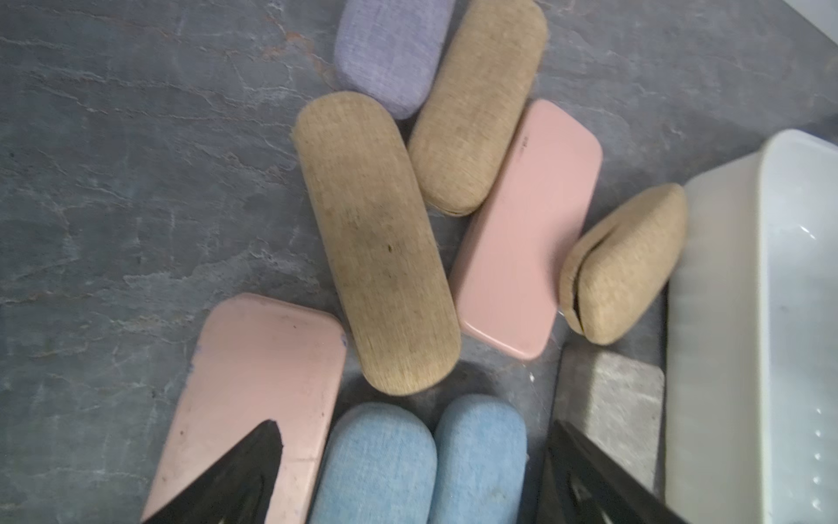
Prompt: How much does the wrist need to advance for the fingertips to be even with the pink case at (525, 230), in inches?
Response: About 4.6 inches, forward only.

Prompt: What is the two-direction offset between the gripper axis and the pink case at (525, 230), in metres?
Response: Go 0.071 metres right and 0.021 metres up.

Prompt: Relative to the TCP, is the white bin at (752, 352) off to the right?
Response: yes

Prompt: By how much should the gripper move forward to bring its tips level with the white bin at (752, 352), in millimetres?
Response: Something like 85 millimetres.

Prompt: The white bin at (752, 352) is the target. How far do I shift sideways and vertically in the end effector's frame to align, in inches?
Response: Move 8.7 inches right and 1.8 inches down.

